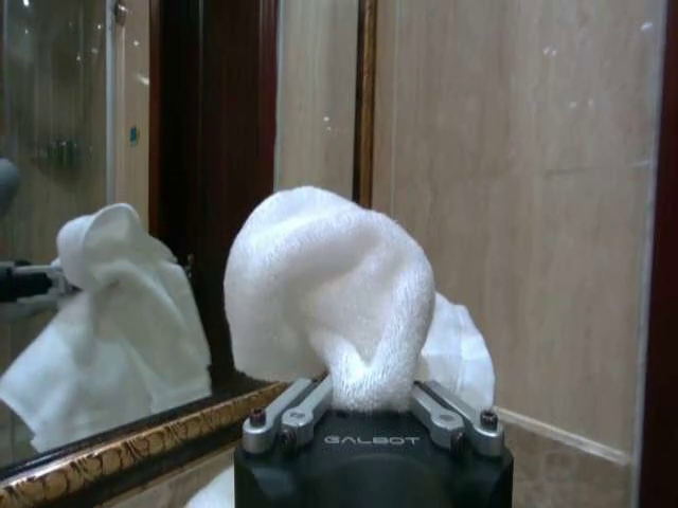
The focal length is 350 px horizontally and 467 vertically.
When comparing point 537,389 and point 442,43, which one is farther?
point 442,43

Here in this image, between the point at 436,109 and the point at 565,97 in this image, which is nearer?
the point at 565,97

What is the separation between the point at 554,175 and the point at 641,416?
264 millimetres

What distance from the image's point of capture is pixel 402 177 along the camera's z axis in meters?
0.68

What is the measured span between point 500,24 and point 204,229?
109.6 cm

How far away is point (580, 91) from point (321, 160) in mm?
508

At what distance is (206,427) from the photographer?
0.38 metres

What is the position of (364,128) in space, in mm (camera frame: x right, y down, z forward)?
(39, -164, 589)

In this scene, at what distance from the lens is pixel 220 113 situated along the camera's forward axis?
124.3cm

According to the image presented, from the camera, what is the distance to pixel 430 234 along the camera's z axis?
0.64m

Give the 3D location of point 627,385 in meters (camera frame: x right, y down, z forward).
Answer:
(0.379, 0.129, 0.452)

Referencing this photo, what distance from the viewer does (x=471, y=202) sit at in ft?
1.95

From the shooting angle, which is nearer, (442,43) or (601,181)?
(601,181)

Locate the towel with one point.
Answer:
(329, 287)

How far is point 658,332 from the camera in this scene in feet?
1.37

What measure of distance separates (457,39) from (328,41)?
0.32 m

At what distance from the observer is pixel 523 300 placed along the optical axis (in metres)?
0.54

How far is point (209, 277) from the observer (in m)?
1.28
